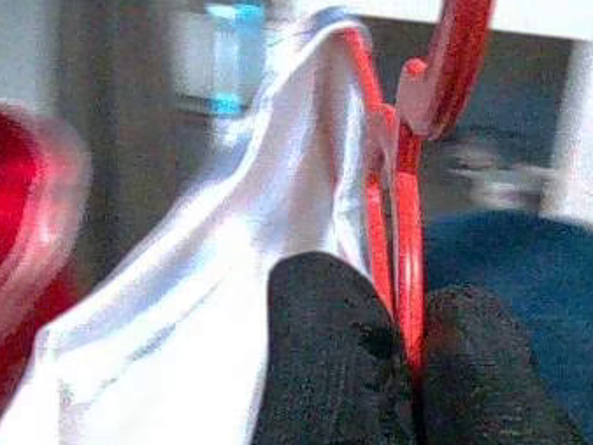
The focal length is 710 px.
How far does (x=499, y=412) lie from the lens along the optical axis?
0.064 meters

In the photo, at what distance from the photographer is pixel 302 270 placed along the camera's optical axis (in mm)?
88

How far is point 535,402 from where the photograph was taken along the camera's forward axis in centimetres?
6.6

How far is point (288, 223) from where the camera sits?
157 millimetres

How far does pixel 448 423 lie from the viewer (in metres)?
0.066

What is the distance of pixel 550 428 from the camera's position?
0.207ft

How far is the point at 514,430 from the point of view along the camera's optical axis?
0.204 ft

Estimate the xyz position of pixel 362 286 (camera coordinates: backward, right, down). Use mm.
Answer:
(-84, 8, 8)

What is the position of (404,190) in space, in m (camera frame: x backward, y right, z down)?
(-0.102, 0.016, -0.005)

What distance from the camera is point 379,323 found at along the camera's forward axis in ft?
0.252

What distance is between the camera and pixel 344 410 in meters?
0.064
